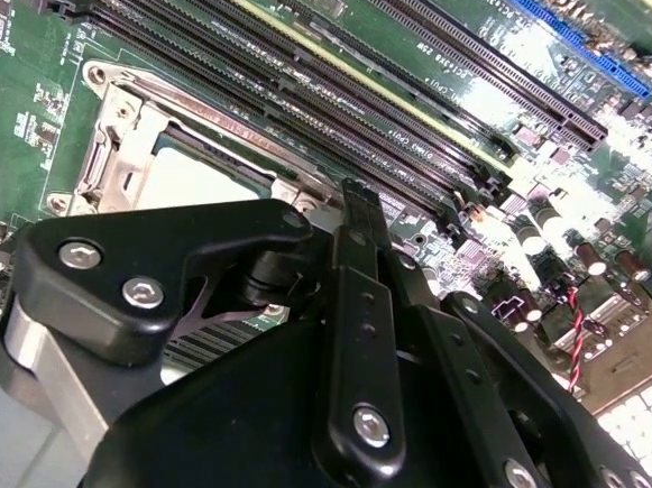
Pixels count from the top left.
Prompt: Identify the one closer to the camera: the spot at pixel x=52, y=0 or the spot at pixel x=83, y=182.
a. the spot at pixel x=52, y=0
b. the spot at pixel x=83, y=182
Response: a.

Prompt: Identify the one closer to the camera: the spot at pixel x=163, y=215 or the spot at pixel x=568, y=266.
a. the spot at pixel x=163, y=215
b. the spot at pixel x=568, y=266
Response: a.

Prompt: Identify the one closer to the camera: the spot at pixel x=366, y=413 or the spot at pixel x=407, y=315.
a. the spot at pixel x=366, y=413
b. the spot at pixel x=407, y=315
Response: a.

Prompt: the depth at the spot at pixel x=620, y=465?
a. 0.023 m
b. 0.012 m
c. 0.044 m
d. 0.085 m
Response: d.

Prompt: In the actual world, the spot at pixel x=407, y=315 is how far from the spot at pixel x=568, y=266?
a. 0.103 m
b. 0.049 m
Response: a.

Prompt: Taking depth into account, what's the distance between the spot at pixel x=620, y=465 and the spot at pixel x=163, y=215?
a. 0.209 m
b. 0.101 m
Response: b.

Prompt: Please estimate how far the spot at pixel x=52, y=0 lies from the spot at pixel x=83, y=182.
a. 0.033 m
b. 0.061 m
Response: b.

